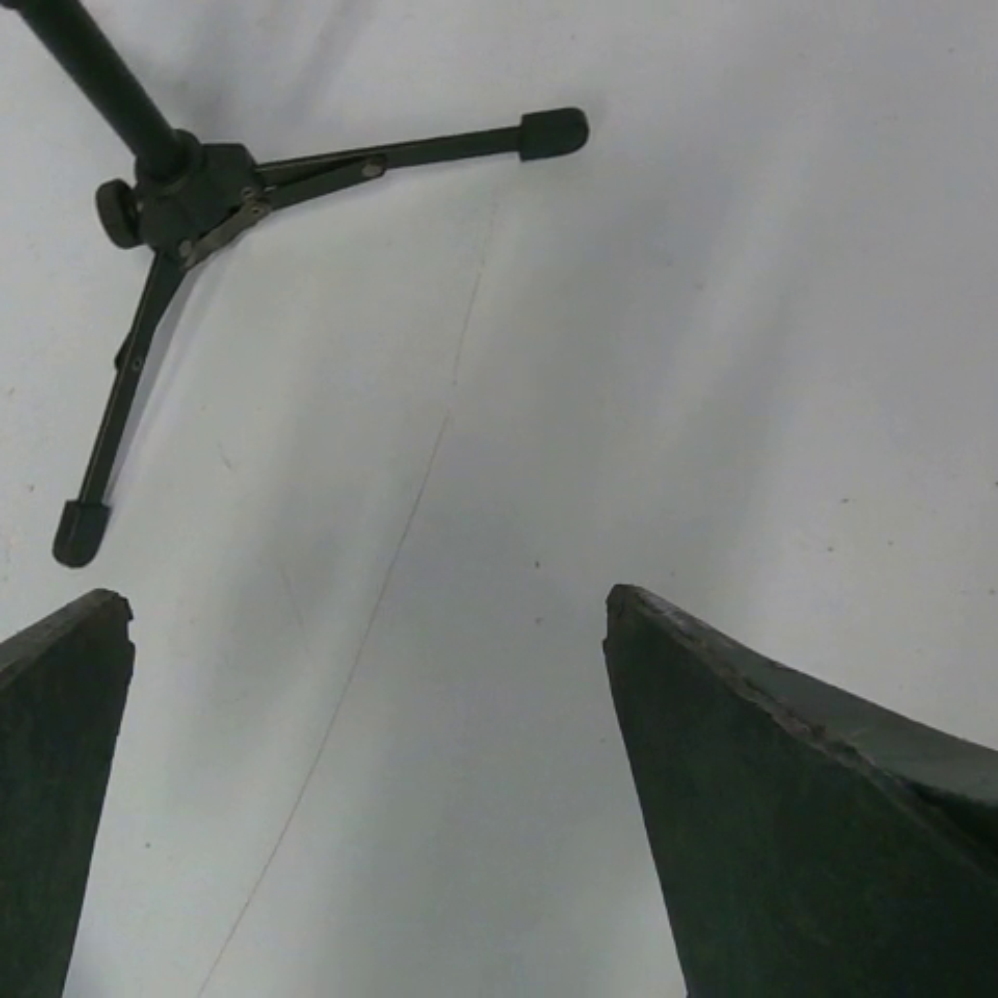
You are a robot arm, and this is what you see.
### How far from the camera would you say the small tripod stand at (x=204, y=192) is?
27.5 cm

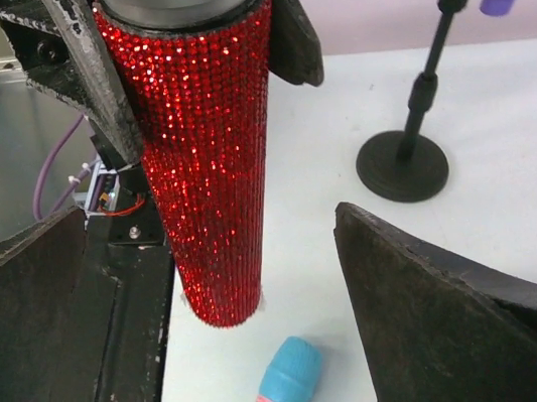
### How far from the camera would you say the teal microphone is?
38.0 cm

